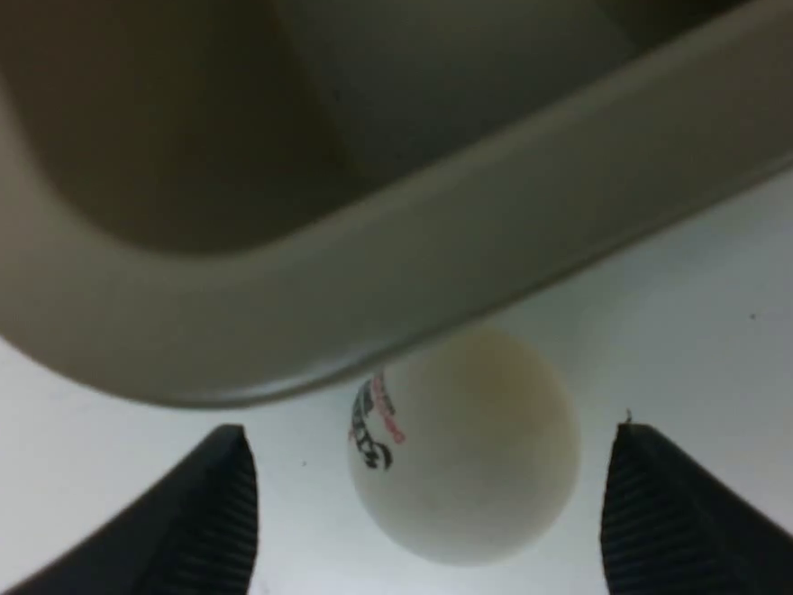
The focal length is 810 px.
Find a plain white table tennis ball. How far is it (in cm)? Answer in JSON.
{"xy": [462, 431], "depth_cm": 12.4}
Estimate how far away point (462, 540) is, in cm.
12.7
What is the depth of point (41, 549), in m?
0.169
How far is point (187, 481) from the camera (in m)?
0.096
